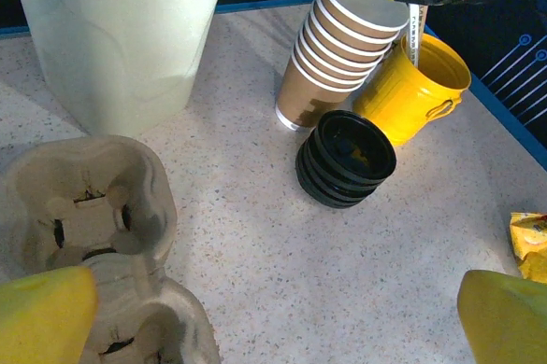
Prompt: After trading the spots of the yellow pail near (410, 91) and the pulp cup carrier near (83, 212), which way would the pulp cup carrier near (83, 212) have moved in the picture, right or left?
Response: right

Prompt: In the horizontal range covered by the pulp cup carrier near (83, 212) and the yellow pail near (410, 91), is the yellow pail near (410, 91) at the right or left end?
Response: right

Prompt: If a sonar at the camera pinged, whose echo would come back last, the yellow pail near (410, 91) or the pulp cup carrier near (83, 212)?
Response: the yellow pail

